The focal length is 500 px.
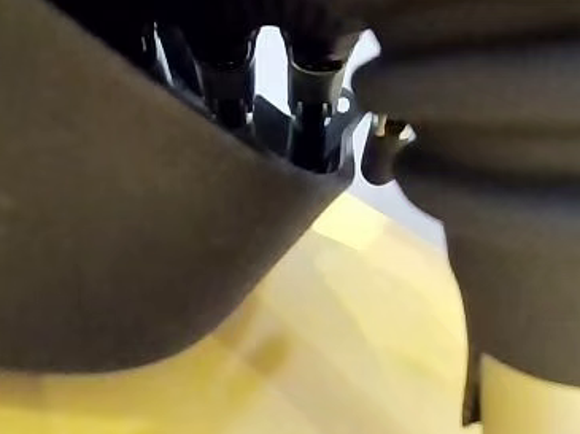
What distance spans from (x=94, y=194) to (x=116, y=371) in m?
0.035

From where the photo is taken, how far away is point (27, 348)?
0.077 meters

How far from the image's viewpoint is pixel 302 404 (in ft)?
0.363

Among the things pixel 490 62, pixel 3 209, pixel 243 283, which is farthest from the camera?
pixel 243 283

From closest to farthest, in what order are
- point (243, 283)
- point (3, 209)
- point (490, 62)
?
point (490, 62), point (3, 209), point (243, 283)

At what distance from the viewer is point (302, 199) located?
100 millimetres

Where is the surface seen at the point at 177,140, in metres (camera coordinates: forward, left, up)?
(0.079, 0.017, 0.012)

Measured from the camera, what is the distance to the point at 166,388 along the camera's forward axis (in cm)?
9.5

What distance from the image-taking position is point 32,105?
0.069m

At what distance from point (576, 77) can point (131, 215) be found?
6.3cm

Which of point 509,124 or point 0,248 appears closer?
point 509,124

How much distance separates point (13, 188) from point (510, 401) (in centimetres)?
7.9

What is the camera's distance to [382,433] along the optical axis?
0.116m

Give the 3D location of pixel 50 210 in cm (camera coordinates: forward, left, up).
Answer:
(7.6, 3.7, 0.1)

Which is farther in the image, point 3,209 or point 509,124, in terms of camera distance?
point 3,209

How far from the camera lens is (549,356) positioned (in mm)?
64

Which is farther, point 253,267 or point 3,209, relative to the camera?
point 253,267

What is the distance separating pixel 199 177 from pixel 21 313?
0.036 m

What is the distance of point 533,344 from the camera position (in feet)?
0.211

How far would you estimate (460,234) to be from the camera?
62 millimetres

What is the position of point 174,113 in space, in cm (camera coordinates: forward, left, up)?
(7.6, 1.7, 1.5)

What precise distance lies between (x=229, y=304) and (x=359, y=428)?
0.046 m
